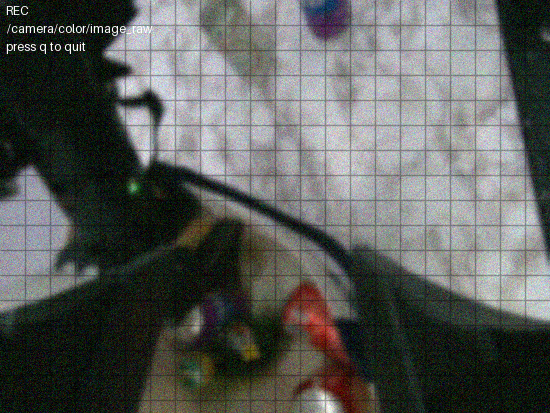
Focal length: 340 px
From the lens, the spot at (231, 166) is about 52.6 cm away.
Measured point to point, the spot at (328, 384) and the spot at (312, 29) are 46.7 cm apart.
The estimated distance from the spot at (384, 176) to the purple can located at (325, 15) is 23.5 cm.
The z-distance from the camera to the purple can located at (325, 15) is 45.9 cm.
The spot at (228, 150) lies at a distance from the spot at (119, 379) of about 46.1 cm.
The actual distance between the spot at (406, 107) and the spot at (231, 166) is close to 26.5 cm.
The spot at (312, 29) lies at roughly 49.4 cm from the camera.
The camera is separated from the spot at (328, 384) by 32.1 cm.
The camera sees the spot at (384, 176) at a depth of 44.3 cm.
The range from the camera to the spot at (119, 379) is 9.6 cm.
